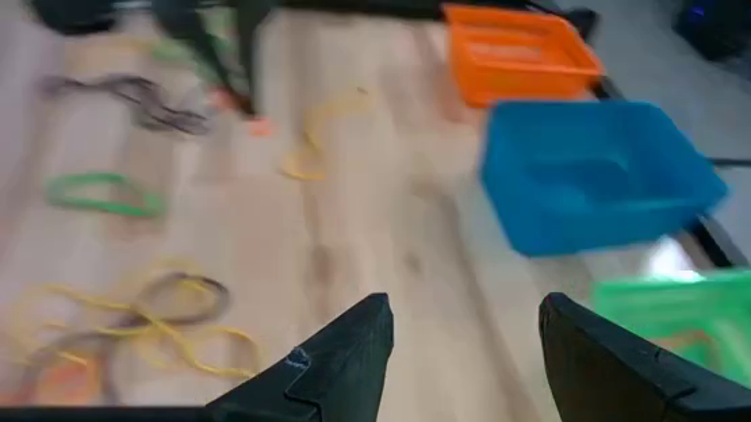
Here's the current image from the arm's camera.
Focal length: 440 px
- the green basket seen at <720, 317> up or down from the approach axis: down
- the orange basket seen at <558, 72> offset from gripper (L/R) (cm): right 11.7
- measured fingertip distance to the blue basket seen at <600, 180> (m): 0.372
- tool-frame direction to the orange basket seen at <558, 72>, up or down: up
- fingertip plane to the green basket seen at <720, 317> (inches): 8.0
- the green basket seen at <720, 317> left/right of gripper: right
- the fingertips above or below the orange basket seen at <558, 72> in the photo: below
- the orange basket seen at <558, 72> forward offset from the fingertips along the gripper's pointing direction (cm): 37.8
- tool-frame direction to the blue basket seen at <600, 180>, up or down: down
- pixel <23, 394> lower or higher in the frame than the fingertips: lower
